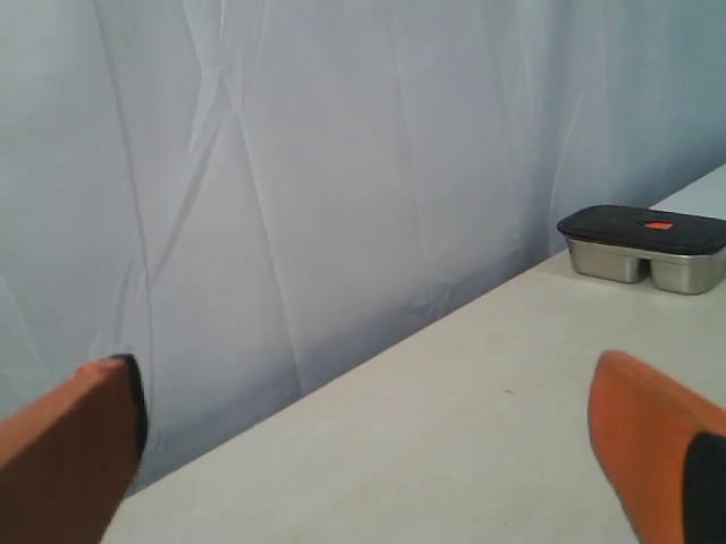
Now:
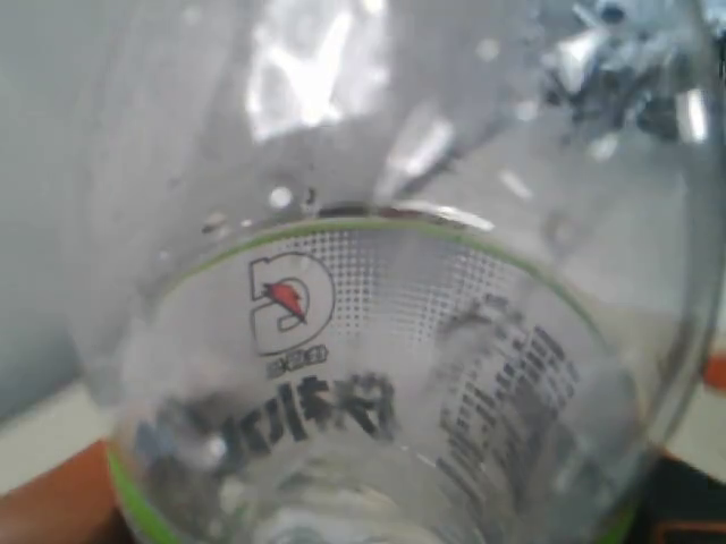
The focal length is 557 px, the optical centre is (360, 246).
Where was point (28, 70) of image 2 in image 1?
[351, 97]
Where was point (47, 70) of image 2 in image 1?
[362, 97]
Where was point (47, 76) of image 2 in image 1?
[362, 101]
